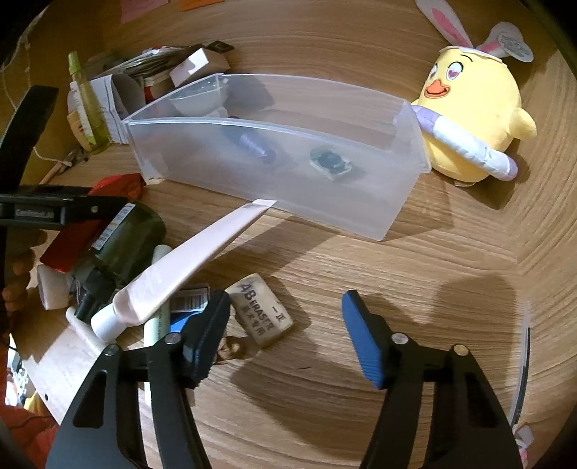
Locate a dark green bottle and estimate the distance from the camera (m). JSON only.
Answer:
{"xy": [119, 249], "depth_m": 0.117}

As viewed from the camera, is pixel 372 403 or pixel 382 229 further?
pixel 382 229

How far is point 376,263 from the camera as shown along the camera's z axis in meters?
0.150

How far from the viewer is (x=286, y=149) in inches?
5.02

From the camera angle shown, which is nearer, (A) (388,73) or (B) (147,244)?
(B) (147,244)

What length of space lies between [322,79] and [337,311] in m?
0.241

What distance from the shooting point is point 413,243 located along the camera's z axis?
16.0cm

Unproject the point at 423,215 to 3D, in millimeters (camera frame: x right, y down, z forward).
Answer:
(131, -23, 179)

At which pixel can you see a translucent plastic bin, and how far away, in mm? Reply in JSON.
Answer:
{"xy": [390, 213], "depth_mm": 135}

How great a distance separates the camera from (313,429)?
0.280ft

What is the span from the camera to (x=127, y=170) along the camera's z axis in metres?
0.232

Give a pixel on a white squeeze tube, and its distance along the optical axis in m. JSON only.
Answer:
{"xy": [188, 267], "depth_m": 0.115}

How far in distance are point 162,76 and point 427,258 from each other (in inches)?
16.64

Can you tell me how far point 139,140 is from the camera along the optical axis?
0.550 feet

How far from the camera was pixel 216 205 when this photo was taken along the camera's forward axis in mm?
185

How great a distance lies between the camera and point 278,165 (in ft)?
0.463

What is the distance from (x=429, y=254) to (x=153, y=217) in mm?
214

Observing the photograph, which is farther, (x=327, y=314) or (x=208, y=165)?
(x=208, y=165)

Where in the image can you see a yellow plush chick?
[472,119]

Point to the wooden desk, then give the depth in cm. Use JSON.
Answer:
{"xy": [415, 260], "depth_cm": 15.0}

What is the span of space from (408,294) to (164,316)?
157mm

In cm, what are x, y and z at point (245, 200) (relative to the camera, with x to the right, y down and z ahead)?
(-3.3, -3.3, 18.7)
